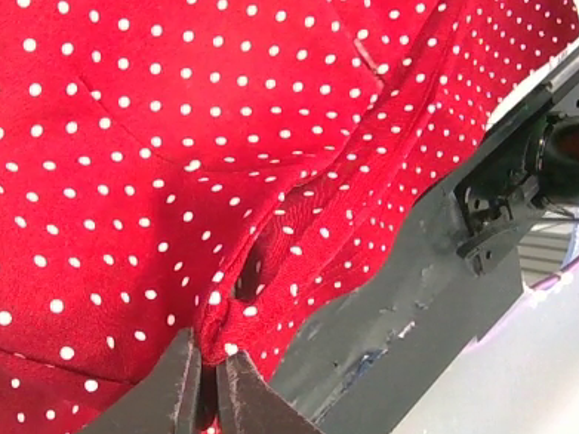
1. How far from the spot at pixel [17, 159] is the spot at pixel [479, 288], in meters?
approx 0.328 meters
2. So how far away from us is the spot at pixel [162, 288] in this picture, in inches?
It's roughly 8.0 inches from the lens.
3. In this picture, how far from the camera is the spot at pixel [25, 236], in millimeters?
Approximately 176 millimeters.
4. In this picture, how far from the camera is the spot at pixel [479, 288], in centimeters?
41.6 centimeters from the camera.
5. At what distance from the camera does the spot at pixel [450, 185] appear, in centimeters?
Around 38.1 centimeters.
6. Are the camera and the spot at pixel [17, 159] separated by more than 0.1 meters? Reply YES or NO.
YES.
